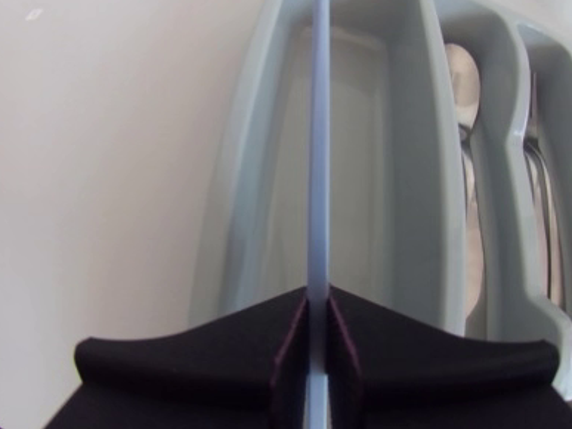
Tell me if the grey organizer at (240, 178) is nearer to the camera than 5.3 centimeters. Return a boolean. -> false
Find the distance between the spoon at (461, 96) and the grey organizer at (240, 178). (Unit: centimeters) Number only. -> 14.9
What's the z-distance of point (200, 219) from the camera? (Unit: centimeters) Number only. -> 16.1
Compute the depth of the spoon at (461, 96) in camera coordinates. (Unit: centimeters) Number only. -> 17.6
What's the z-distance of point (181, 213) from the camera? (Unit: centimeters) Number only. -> 16.2
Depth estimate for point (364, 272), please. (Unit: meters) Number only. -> 0.154
